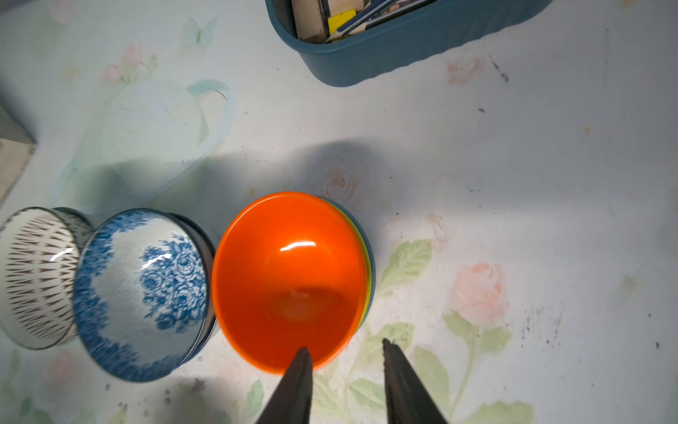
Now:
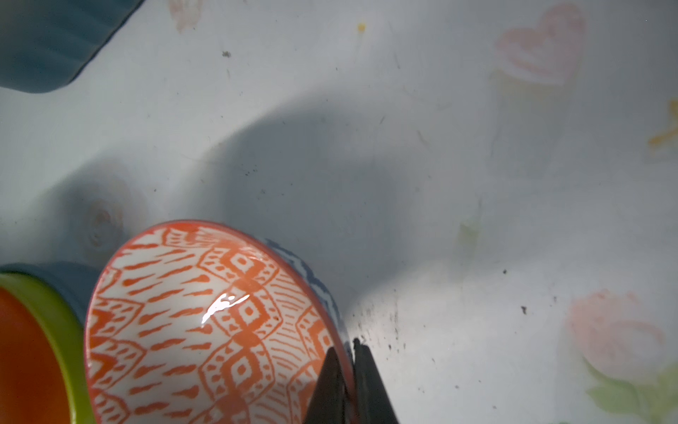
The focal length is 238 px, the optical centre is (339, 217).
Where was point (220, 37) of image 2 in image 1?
[480, 99]
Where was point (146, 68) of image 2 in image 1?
[414, 97]
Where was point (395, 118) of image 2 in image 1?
[596, 193]
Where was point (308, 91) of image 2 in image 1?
[536, 154]
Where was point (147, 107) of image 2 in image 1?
[406, 122]
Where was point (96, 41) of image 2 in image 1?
[389, 70]
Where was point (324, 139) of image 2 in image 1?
[540, 189]
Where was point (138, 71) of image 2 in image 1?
[407, 97]
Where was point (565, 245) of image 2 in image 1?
out of view
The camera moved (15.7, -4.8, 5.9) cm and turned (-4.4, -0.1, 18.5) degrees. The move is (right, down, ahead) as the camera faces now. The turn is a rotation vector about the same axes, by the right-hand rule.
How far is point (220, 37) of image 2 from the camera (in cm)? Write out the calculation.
In image 1: (480, 99)
Lens distortion: small, but non-square pixels can throw off triangulation
Depth by eye ≈ 14.2 cm
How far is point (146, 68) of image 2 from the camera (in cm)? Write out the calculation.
In image 1: (414, 97)
Lens distortion: small, but non-square pixels can throw off triangulation
Depth by eye ≈ 15.5 cm
